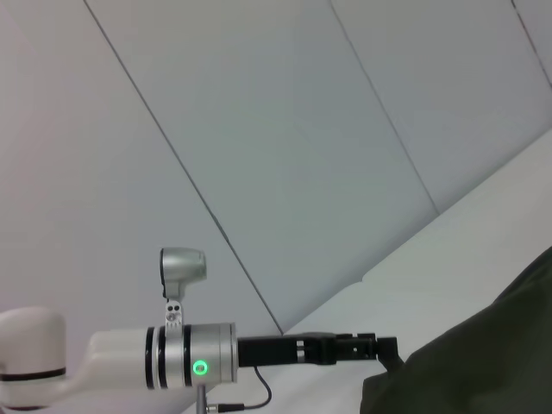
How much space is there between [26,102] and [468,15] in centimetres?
81.9

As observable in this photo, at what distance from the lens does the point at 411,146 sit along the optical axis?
1.004m

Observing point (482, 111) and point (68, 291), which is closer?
point (68, 291)

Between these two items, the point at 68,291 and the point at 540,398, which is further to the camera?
the point at 68,291

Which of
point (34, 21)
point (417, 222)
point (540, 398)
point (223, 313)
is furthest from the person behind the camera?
point (417, 222)

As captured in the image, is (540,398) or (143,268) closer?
(540,398)

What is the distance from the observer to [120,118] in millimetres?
791

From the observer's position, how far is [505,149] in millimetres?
1084

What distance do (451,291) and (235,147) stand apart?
1.335 ft

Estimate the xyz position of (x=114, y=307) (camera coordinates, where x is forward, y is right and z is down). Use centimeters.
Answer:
(79.4, -25.2, 14.8)

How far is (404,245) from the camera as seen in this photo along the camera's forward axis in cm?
95.3

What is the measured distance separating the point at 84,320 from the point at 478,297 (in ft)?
1.804

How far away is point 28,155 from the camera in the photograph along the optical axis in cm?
74.4

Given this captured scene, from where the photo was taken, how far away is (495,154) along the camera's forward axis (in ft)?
3.526

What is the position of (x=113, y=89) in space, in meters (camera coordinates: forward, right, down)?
(0.787, -0.250, -0.180)

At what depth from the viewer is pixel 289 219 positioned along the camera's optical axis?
0.908 m

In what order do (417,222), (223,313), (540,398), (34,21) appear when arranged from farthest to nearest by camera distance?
(417,222)
(223,313)
(34,21)
(540,398)

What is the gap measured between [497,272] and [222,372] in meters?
0.386

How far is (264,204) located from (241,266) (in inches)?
4.35

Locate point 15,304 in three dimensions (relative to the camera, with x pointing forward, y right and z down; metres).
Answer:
(0.742, -0.373, 0.133)

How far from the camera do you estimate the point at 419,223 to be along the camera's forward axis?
1010 mm

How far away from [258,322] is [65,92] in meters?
0.468

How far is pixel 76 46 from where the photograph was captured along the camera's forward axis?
0.765 m
